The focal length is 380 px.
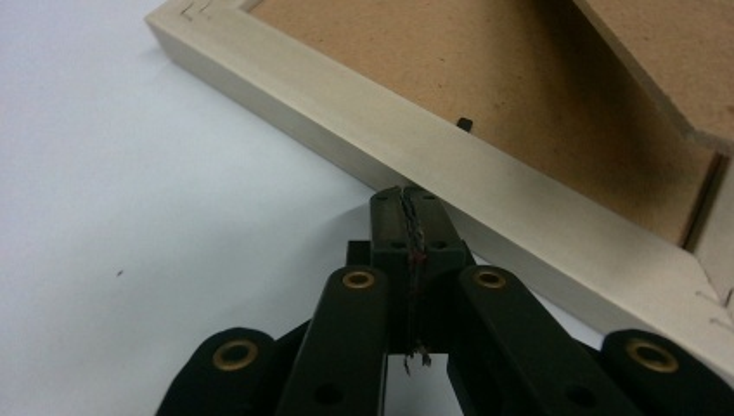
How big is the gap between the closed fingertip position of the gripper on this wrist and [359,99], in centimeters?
4.3

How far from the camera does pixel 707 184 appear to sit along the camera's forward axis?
0.121 meters

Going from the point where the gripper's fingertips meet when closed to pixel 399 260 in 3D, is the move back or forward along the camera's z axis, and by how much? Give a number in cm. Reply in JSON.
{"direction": "back", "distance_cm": 3.8}

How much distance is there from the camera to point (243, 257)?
0.374 feet

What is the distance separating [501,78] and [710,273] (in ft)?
0.292

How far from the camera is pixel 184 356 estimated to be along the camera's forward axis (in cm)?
10.3

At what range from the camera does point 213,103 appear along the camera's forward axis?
140 millimetres

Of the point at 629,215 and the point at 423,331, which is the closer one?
the point at 423,331

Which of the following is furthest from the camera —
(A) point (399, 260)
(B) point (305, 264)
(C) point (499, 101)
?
(C) point (499, 101)

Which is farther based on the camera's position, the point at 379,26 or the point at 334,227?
the point at 379,26

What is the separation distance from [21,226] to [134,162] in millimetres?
39

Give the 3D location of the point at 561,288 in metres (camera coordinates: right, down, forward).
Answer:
(0.054, 0.022, 0.104)

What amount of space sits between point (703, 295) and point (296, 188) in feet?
0.391

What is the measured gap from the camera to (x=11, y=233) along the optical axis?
0.390ft

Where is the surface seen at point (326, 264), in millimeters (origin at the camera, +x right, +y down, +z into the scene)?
(-12, 17, 113)

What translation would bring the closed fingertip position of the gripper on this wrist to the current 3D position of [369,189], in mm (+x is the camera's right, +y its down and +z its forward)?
(-9, -14, 10)

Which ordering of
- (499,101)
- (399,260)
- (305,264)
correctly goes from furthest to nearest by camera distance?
1. (499,101)
2. (305,264)
3. (399,260)

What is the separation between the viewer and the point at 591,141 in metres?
0.130

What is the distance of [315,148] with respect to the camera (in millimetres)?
127

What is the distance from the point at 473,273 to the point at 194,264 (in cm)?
8.4

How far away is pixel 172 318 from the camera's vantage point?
107 mm

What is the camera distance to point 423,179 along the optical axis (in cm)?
9.7

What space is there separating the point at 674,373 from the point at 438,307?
38mm

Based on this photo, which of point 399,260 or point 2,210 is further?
point 2,210

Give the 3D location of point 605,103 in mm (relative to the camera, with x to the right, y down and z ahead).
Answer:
(87, -38, 136)

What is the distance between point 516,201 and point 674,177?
0.229ft

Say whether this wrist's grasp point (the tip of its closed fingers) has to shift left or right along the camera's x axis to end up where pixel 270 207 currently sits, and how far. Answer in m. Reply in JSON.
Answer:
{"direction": "left", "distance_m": 0.041}
